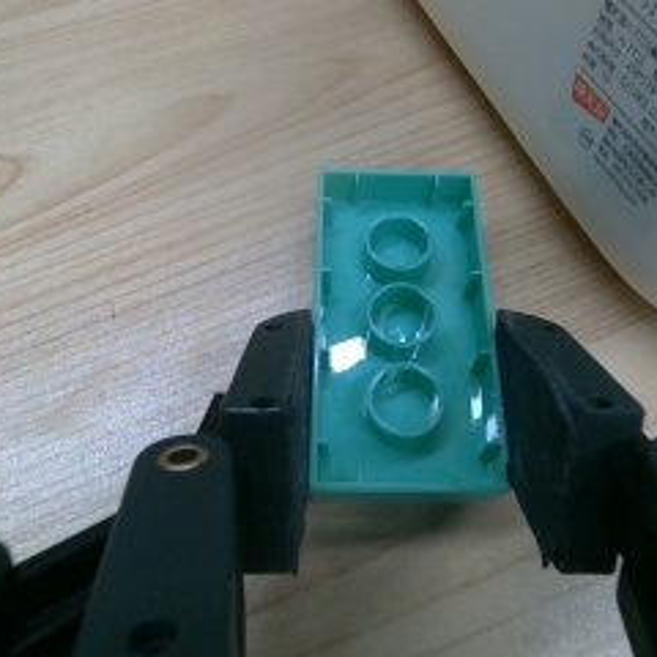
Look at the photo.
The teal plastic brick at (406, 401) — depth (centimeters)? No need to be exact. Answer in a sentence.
The teal plastic brick at (406, 401) has a depth from the camera of 9 centimeters.
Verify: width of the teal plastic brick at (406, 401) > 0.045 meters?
No
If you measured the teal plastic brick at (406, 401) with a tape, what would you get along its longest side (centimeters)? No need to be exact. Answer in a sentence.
Lengthwise, the teal plastic brick at (406, 401) comes in at around 6 centimeters.
